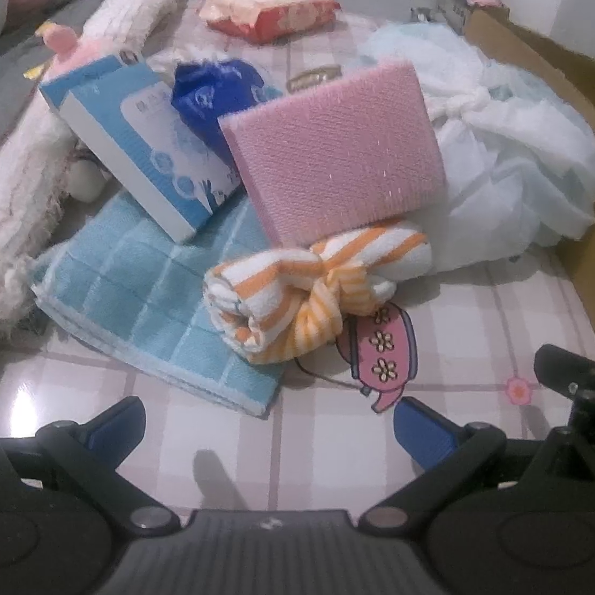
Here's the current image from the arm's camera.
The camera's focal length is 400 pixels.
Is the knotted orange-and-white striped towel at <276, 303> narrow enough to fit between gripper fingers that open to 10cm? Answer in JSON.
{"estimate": true}
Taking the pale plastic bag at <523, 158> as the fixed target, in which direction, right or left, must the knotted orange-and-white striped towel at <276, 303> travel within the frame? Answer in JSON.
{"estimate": "right"}
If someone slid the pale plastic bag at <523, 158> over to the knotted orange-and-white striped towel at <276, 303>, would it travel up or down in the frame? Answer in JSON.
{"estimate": "down"}
